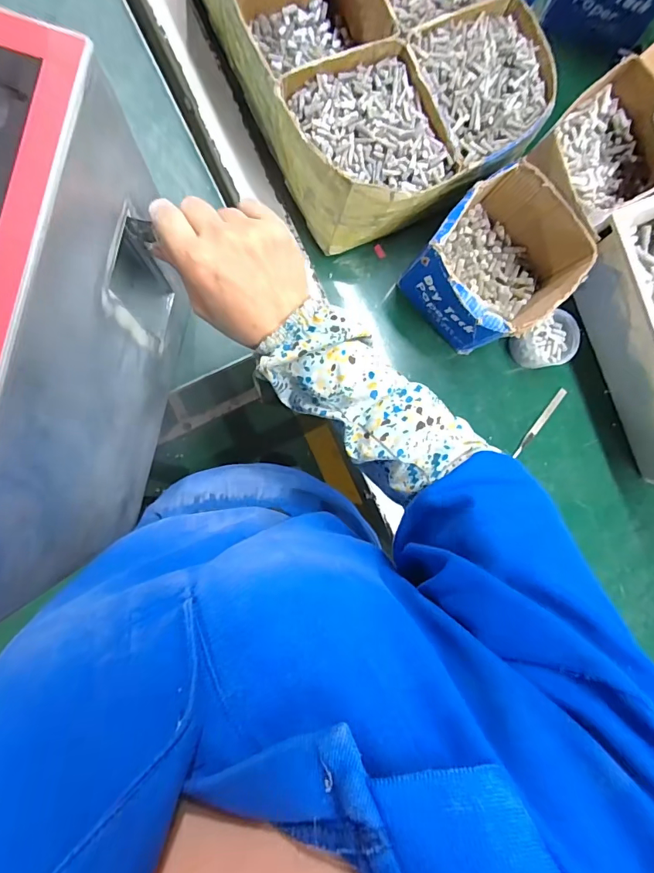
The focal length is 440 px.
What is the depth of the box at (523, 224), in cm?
49.6
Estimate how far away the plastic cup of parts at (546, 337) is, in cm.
54.3
